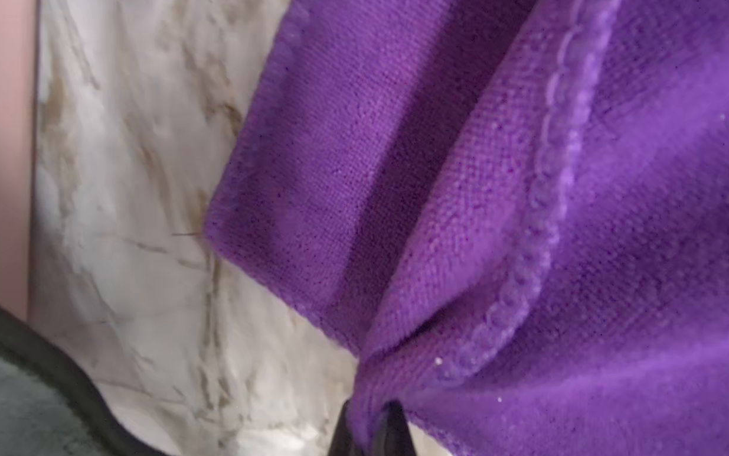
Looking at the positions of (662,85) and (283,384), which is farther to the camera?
(283,384)

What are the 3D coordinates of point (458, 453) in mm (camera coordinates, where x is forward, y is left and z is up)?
(107, -24, -54)

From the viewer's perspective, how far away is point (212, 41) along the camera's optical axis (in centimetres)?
9.7

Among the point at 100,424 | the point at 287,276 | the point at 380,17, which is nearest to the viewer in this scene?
the point at 380,17

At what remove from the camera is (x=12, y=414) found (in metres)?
0.118

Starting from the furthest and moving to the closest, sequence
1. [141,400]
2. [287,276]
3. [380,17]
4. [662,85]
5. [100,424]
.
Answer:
[141,400], [100,424], [287,276], [380,17], [662,85]

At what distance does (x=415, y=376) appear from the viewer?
0.294ft

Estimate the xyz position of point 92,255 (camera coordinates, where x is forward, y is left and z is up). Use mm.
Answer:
(137, 91, -8)

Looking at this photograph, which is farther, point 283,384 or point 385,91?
point 283,384

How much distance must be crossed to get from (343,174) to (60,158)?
3.74 inches

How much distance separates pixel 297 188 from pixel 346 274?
2.5cm

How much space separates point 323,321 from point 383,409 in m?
0.029

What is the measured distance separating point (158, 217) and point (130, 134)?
0.024 meters

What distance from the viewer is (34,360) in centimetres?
11.3

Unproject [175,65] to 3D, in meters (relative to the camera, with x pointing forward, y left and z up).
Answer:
(0.103, 0.050, 0.040)

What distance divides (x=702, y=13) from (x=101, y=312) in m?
0.178

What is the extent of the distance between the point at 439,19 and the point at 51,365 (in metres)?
0.135

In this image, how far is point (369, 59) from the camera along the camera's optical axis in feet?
0.290

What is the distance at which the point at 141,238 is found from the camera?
12.7 cm

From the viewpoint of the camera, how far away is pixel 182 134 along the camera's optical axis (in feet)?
0.359

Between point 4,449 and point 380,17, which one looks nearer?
point 380,17

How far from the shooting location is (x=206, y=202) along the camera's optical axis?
0.377 ft

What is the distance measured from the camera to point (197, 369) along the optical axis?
14.0cm
